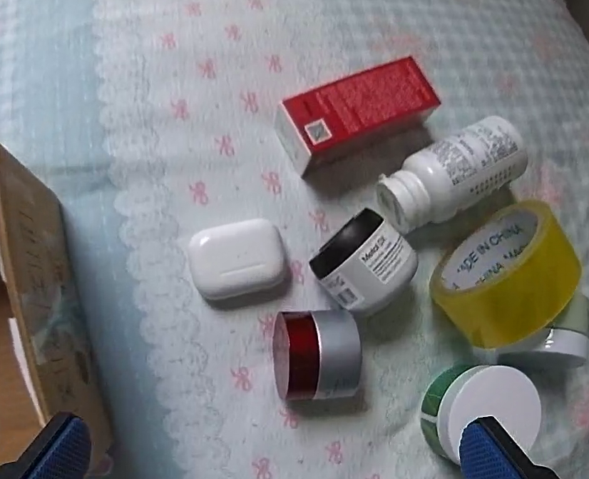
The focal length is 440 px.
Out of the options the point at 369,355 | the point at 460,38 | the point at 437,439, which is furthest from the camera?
the point at 460,38

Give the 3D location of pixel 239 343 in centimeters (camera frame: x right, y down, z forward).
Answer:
(-3.4, 6.4, 26.5)

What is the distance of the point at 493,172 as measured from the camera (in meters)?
0.266

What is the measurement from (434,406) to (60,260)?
247 millimetres

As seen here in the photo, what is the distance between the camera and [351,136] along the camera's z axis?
26.4 centimetres

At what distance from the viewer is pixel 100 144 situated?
0.272 meters

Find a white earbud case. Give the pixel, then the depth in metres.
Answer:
(237, 259), 0.260 metres

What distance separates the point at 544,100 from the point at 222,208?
0.300m

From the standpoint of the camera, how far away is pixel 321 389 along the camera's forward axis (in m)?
0.232

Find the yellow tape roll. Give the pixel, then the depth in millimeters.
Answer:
(505, 275), 218 millimeters

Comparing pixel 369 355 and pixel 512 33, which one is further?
pixel 512 33

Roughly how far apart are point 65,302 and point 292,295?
0.454 feet

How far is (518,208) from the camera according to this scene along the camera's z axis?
0.269m

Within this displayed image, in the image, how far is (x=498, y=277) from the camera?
222 millimetres

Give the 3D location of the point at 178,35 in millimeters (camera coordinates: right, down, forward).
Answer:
(-84, -156, 297)

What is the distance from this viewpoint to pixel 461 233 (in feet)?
0.995

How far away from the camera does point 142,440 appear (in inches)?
9.52

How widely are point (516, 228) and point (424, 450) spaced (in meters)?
0.166

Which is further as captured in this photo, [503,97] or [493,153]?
[503,97]
